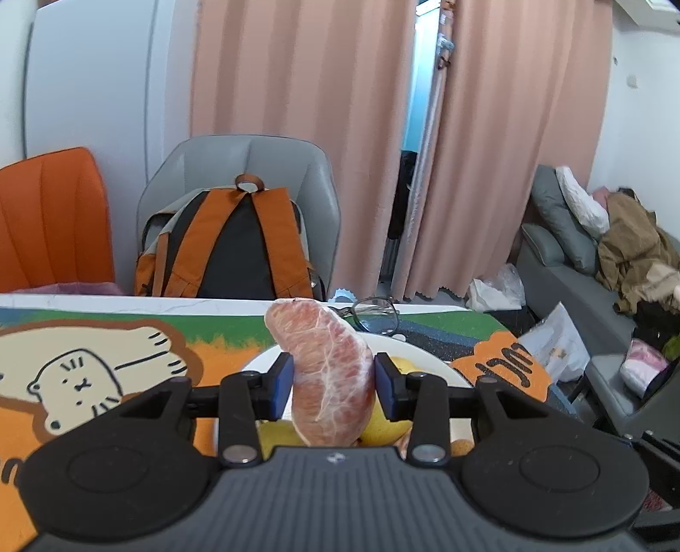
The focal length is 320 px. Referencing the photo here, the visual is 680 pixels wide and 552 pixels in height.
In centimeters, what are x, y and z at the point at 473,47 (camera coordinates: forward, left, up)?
(114.1, -63.4, 108.3)

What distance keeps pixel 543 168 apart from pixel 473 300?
96.8cm

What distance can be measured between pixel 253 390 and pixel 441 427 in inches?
2.43

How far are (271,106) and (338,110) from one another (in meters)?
0.280

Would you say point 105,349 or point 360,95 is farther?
point 360,95

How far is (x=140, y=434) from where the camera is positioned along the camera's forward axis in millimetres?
59

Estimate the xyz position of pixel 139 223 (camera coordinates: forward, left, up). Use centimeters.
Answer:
(61.7, 45.1, 12.2)

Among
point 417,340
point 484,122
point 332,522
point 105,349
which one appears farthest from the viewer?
point 484,122

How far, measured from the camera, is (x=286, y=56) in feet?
3.544

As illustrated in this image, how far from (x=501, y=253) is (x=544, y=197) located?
1.499 ft

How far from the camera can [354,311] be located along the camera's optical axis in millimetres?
367

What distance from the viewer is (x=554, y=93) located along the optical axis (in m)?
1.340

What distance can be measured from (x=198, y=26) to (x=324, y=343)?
55.40 inches

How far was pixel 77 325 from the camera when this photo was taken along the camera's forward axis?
0.941ft

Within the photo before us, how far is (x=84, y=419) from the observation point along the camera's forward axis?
0.192m

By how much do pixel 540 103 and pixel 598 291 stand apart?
108.8 centimetres

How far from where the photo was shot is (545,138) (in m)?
1.518

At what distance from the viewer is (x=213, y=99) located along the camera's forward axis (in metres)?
1.116

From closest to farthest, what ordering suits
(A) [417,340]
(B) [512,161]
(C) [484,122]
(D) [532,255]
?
(A) [417,340] < (C) [484,122] < (B) [512,161] < (D) [532,255]

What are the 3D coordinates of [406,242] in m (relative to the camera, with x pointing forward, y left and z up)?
(1.609, -0.337, 0.172)

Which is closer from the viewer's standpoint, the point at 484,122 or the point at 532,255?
the point at 484,122

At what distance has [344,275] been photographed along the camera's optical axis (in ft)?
5.315

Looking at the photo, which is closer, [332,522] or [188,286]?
[332,522]
